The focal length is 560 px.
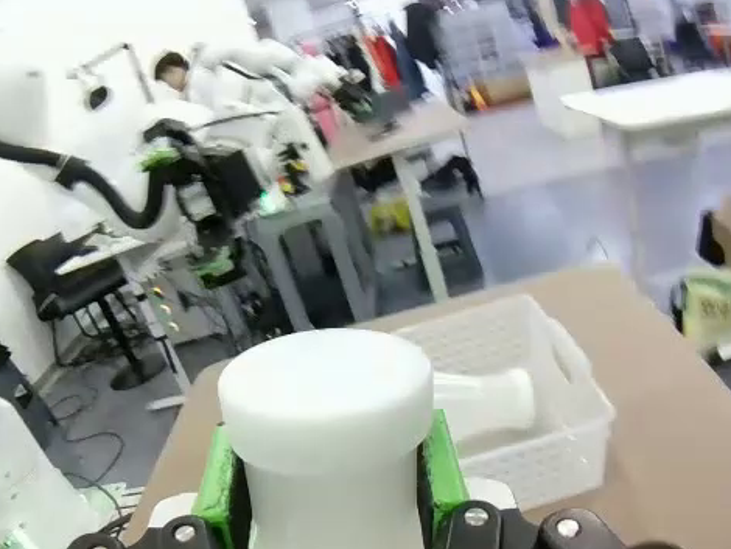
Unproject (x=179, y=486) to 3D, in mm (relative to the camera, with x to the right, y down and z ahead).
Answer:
(-191, 218, 531)

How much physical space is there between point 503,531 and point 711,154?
4.385 meters

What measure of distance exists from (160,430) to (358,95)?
1634 mm

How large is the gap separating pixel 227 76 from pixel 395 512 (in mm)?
2182

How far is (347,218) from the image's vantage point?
2.630 metres

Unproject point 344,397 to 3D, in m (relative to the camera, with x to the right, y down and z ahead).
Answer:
(-0.004, 0.026, 0.116)

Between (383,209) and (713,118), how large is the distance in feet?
7.630

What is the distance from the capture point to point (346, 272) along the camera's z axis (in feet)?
7.756

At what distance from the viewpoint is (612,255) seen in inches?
99.29

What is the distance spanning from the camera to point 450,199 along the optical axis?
8.874 feet

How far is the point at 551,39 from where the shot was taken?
553.1 centimetres

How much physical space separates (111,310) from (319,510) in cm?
289.0

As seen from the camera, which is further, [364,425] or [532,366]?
[532,366]

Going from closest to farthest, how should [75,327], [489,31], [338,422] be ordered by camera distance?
[338,422] → [75,327] → [489,31]

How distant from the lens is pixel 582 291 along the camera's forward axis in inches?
26.20

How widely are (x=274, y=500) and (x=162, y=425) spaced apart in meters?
2.299

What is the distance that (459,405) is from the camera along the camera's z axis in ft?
1.458

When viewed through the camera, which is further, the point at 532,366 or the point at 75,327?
the point at 75,327

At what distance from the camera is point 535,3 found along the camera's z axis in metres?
5.373

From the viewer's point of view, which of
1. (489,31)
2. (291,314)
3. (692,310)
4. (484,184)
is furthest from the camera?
(489,31)

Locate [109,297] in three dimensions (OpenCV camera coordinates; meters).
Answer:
(-1.380, 0.109, 2.829)

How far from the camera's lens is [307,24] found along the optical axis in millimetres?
5125

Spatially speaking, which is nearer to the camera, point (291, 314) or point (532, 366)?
point (532, 366)
